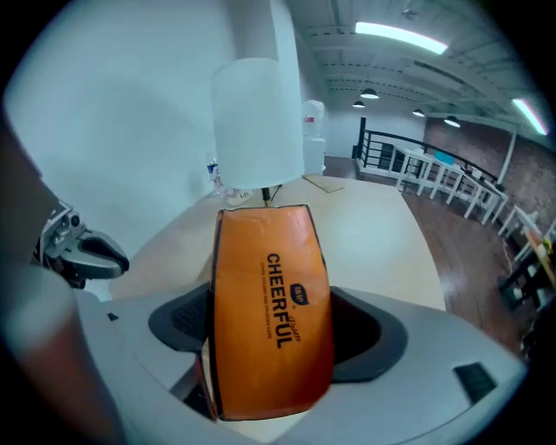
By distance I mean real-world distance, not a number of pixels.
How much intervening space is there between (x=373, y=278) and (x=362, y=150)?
4031 mm

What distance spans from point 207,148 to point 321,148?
1.326 meters

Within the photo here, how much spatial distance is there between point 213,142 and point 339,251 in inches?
31.90

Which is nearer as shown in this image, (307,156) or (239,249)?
(239,249)

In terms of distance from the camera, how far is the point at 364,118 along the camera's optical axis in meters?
2.581

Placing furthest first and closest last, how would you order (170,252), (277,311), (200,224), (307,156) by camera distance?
(307,156) → (200,224) → (170,252) → (277,311)

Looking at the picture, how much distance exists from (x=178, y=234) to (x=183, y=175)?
299 mm

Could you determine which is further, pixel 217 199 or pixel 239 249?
pixel 217 199

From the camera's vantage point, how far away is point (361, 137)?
289.4 centimetres

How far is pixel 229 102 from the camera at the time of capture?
0.431ft

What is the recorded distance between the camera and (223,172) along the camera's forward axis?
195mm

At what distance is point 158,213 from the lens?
0.458m

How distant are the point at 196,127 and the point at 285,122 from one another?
2.168 feet

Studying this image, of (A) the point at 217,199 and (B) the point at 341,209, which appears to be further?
(A) the point at 217,199

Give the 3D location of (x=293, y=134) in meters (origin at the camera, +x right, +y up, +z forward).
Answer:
(0.021, 0.122, 0.164)

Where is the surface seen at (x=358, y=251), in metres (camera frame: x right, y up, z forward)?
(0.214, -0.082, 0.314)

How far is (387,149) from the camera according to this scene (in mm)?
2594

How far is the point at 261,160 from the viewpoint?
16.5cm

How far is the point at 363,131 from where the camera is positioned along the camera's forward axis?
9.021 ft

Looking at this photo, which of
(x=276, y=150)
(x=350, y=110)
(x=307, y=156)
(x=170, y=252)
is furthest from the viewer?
(x=350, y=110)

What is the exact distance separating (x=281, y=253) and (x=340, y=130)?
5.635 metres

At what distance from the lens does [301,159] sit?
0.193m

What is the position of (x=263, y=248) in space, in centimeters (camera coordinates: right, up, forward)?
(-1.1, -2.1, 9.9)
